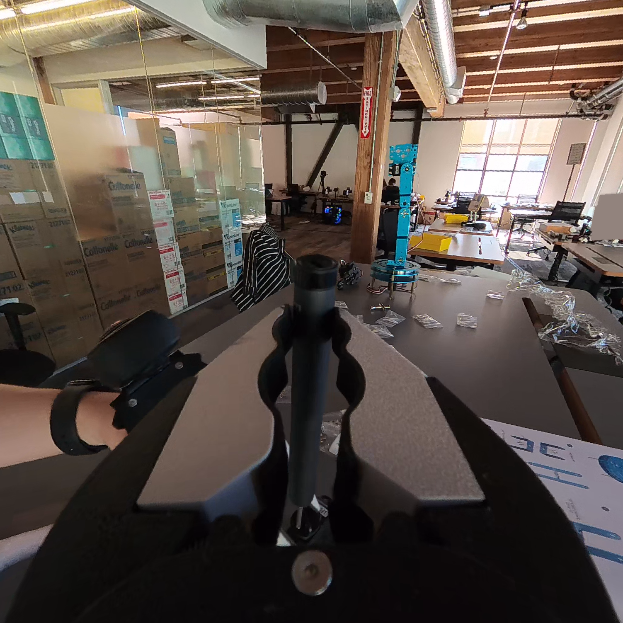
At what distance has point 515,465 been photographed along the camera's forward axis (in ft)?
0.219

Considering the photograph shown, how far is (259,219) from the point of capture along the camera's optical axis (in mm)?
4645

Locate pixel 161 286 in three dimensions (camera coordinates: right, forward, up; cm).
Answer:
(-141.9, 323.5, 21.6)

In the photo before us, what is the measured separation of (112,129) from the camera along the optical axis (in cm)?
263.6

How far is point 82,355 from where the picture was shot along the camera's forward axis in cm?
259.2

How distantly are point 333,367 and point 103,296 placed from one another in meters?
2.784

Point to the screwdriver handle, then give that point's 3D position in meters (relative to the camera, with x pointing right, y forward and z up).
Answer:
(308, 394), at (-0.001, 0.146, -0.038)

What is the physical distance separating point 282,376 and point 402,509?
0.177 feet

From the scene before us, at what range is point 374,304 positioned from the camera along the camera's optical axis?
780mm

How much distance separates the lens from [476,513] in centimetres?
5.8

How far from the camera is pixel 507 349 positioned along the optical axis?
58.3 centimetres

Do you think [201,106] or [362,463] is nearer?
[362,463]

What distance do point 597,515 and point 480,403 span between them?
0.175 m

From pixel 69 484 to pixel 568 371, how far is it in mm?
670

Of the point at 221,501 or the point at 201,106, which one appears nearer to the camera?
the point at 221,501

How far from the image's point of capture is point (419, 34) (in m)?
4.636

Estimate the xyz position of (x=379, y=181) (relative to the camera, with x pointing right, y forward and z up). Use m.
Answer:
(0.784, 3.966, 1.462)
